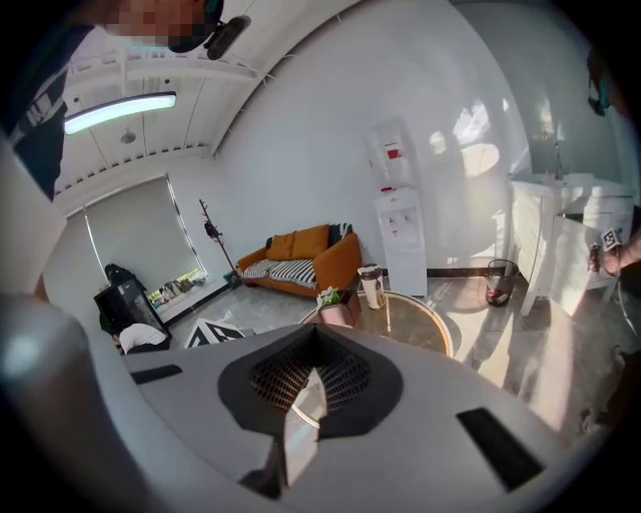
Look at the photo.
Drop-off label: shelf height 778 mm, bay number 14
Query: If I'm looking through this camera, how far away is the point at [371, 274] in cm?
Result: Roughly 54.5 cm.
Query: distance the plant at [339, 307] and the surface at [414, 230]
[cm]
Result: Roughly 80.7 cm.
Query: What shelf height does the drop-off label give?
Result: The label gives a shelf height of 778 mm.
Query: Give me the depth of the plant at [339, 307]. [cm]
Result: Roughly 54.1 cm.
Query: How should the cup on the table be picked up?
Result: Keep it upright and grip gently.
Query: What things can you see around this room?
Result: There is an orange sofa with cushions, a round table with a cup on it, a small plant, a white water dispenser, a coat stand, a bin and some white furniture.
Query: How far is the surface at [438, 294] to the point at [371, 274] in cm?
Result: Roughly 100.0 cm.
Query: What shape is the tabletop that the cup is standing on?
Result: The tabletop is round.
